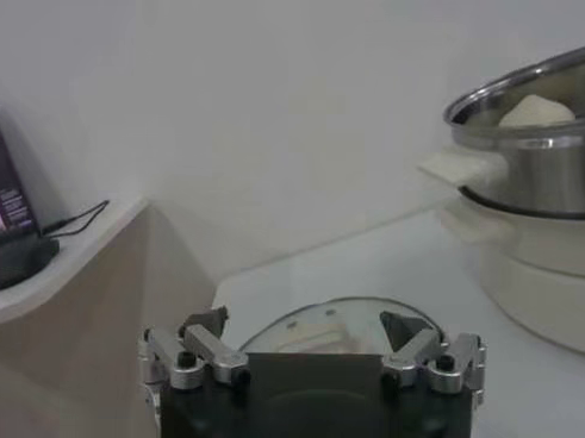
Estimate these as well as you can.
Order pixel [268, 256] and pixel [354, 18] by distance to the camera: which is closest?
pixel [354, 18]
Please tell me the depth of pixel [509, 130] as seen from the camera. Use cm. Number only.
29.6
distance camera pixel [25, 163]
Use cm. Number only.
69.1
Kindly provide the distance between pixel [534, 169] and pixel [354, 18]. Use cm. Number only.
41.9
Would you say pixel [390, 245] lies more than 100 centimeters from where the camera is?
no
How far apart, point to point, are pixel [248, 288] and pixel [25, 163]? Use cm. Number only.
45.7
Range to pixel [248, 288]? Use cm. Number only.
67.8
